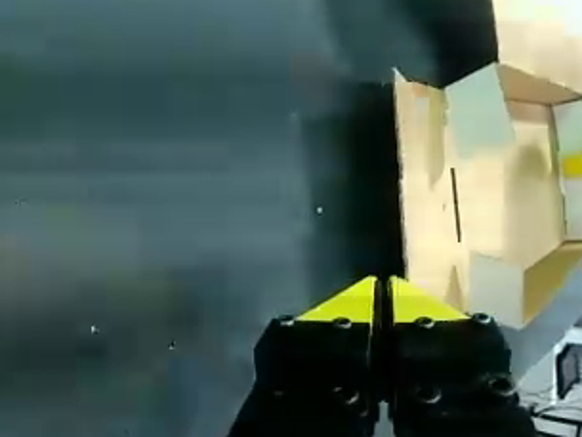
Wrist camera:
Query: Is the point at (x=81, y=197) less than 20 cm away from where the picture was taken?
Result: yes
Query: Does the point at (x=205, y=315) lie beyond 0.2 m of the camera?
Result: no
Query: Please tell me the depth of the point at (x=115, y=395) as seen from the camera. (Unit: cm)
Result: 12.2 cm
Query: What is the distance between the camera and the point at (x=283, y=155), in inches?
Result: 6.1 in
